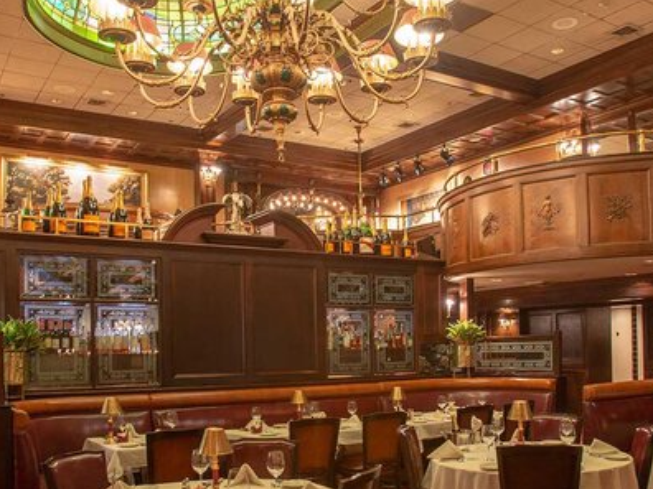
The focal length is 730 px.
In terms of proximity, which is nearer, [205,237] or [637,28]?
[205,237]

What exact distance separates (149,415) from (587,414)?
4.12m

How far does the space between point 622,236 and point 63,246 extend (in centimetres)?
658

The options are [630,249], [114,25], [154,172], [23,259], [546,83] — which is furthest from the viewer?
[154,172]

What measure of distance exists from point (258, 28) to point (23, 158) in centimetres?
989

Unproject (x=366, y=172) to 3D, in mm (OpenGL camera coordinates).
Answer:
(915, 1621, -16529)

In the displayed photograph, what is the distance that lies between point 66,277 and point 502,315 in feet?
31.8

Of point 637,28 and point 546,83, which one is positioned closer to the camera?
point 637,28

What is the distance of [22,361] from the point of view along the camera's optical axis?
567 centimetres

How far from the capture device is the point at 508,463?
13.6 feet

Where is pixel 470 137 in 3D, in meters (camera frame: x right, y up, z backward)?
(2.83, 2.09, -14.38)

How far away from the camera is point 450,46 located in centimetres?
1047

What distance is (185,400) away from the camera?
7.09 m

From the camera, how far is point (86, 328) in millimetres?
7702

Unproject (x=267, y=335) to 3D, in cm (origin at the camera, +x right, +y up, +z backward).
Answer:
(-70, -109, -867)

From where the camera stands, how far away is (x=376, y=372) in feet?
31.4

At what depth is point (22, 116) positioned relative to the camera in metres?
12.6

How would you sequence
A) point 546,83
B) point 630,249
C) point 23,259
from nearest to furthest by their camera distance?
point 23,259, point 630,249, point 546,83

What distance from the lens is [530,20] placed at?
9.70 m

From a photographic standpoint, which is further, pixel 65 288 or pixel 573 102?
pixel 573 102

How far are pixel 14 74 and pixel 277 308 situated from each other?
5.99 meters

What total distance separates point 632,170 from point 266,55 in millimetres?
5593

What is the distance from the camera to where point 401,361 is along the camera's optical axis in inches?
389
